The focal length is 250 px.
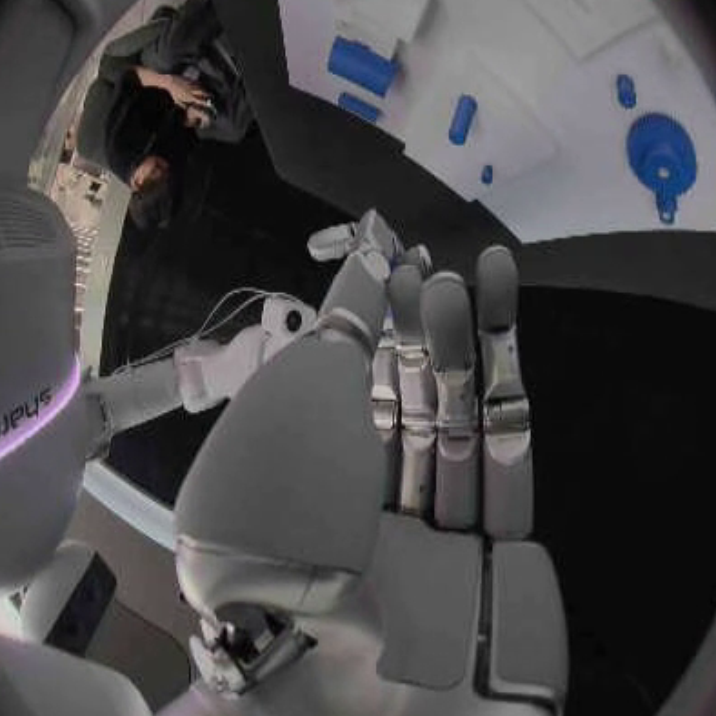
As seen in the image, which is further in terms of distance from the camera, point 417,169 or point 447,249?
point 447,249

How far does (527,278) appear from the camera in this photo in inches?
16.53

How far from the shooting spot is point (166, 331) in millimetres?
1154

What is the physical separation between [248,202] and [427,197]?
1084 millimetres

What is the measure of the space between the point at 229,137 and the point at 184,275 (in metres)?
0.64

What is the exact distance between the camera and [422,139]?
0.784ft

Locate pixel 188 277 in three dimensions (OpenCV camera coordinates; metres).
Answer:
(-0.941, -0.367, 1.141)

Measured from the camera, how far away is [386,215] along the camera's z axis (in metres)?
0.54

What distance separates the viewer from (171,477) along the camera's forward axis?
1.37 metres

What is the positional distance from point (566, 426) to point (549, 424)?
0.06 m

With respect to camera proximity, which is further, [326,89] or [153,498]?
[153,498]

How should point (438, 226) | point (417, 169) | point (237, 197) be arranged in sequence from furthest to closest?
point (237, 197) > point (438, 226) > point (417, 169)

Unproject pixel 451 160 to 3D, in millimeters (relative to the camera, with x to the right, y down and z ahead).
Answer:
(110, -185, 241)

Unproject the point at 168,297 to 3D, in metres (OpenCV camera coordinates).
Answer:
(-1.076, -0.285, 1.128)

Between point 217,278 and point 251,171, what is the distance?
1.629 feet

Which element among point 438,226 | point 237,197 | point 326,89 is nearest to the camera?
point 326,89

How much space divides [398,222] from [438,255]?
0.14 m

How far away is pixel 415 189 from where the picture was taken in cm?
37.4

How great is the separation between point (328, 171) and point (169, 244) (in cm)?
110.0

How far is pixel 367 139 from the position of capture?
30.0 cm

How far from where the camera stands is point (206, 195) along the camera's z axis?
1.05 meters

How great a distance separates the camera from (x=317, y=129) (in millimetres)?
323

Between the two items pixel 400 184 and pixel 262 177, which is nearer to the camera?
pixel 400 184
